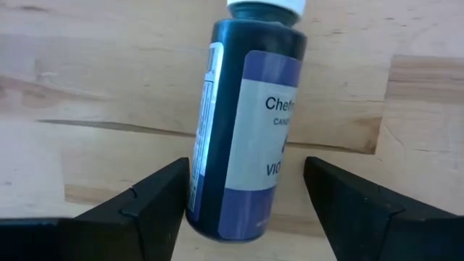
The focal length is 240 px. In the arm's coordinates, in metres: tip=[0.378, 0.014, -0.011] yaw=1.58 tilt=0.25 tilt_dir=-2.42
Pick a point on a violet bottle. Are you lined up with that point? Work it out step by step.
Violet bottle: pixel (246, 138)
Where the gripper would land: (253, 168)
Gap right in the image ≈ 0.000 m
Gap up in the image ≈ 0.022 m
Image right, in the arm's axes = (cos(yaw), sin(yaw)) = (cos(1.58), sin(1.58)) = (-0.009, 1.000)
Image up, in the arm's axes = (-sin(yaw), cos(yaw)) = (-1.000, -0.009)
Move = gap right × image right + gap up × image up = 0.000 × (-0.009, 1.000) + 0.022 × (-1.000, -0.009) = (-0.022, 0.000) m
Goal = tip + move = (0.378, 0.014) + (-0.022, 0.000) = (0.356, 0.014) m
Distance to move = √((-0.022)² + 0.000²) = 0.022 m
Lined up (within 0.02 m)? 0.022 ≥ 0.02, so no
